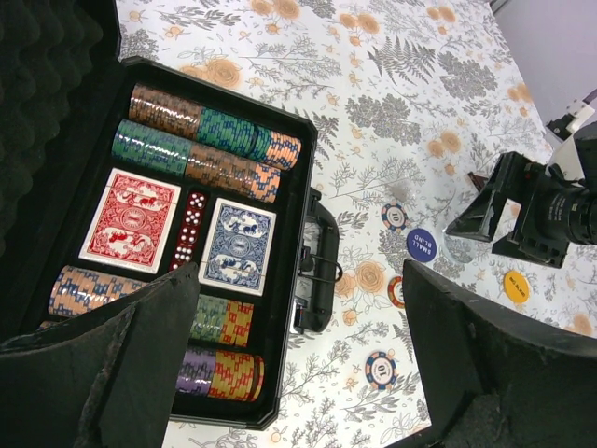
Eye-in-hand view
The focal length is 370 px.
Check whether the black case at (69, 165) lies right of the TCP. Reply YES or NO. NO.
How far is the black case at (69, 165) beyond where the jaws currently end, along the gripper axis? About 15.3 cm.
